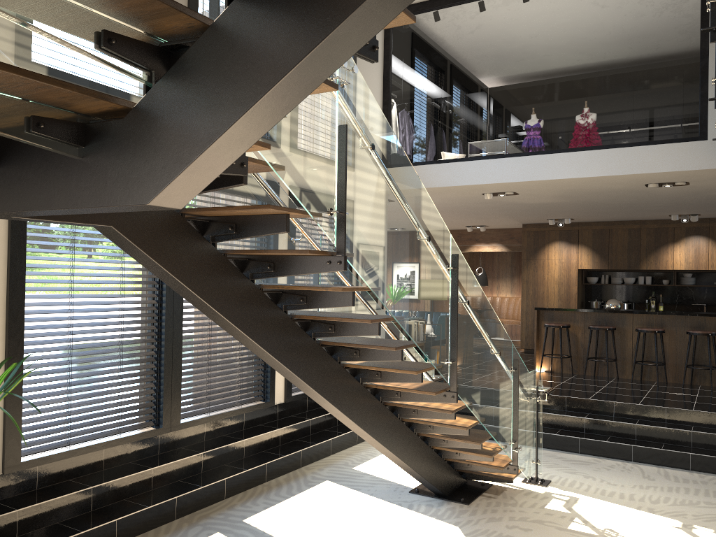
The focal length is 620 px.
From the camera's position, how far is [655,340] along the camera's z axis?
29.0 feet

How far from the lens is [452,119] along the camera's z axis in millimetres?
31995

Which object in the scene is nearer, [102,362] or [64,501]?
[64,501]

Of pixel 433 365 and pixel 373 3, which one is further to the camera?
pixel 433 365

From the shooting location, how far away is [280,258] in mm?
3165

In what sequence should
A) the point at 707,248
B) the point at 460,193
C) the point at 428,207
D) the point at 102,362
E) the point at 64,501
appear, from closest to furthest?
the point at 428,207 < the point at 64,501 < the point at 102,362 < the point at 460,193 < the point at 707,248

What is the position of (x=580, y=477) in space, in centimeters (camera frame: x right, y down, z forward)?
(224, 202, 625)

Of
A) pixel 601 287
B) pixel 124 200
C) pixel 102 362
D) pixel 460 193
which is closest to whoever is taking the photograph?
pixel 124 200

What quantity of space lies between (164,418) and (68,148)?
4207 mm

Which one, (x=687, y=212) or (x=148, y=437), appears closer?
(x=148, y=437)

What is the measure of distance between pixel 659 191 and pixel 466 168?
2.68 meters

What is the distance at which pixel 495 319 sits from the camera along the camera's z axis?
16.7ft

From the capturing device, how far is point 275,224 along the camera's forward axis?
9.24ft

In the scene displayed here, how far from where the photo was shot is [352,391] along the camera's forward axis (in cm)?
416

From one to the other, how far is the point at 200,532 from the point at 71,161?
371cm

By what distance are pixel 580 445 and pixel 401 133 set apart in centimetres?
2493

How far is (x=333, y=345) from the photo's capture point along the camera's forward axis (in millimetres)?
3816

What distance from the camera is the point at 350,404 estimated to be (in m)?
4.14

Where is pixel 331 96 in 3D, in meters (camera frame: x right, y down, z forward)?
(-0.13, -0.87, 2.98)

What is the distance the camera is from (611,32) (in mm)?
27702

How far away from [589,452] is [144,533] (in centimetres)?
490

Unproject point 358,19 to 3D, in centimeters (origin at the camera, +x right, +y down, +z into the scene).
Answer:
(0, -56, 135)

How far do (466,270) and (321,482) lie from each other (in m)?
2.73
